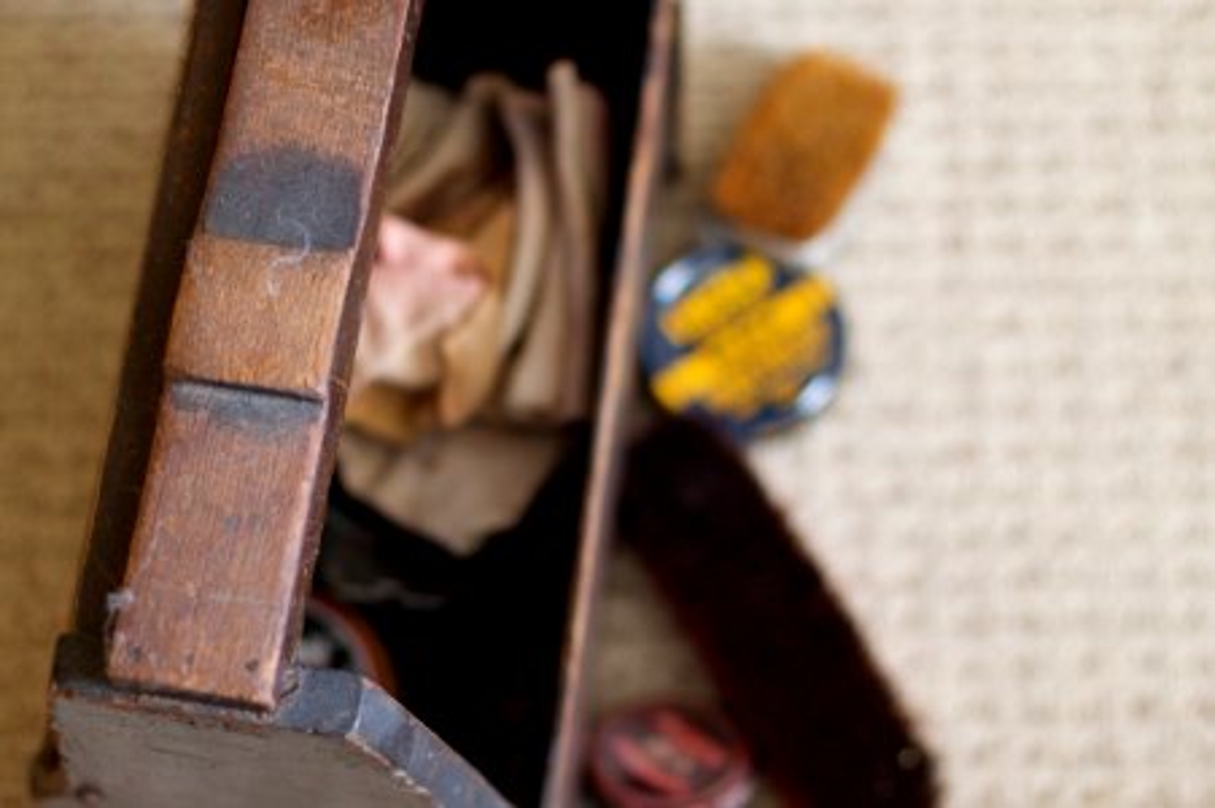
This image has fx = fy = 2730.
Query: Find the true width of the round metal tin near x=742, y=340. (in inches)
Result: Roughly 3.2in
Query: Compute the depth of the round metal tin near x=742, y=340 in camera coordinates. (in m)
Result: Roughly 1.097m
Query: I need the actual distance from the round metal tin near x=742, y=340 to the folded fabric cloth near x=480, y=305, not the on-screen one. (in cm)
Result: Roughly 12.8cm
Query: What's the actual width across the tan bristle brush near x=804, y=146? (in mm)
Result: Roughly 52mm
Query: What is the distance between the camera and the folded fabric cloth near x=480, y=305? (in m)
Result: Roughly 1.020m
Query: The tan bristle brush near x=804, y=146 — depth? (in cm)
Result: Roughly 109.5cm
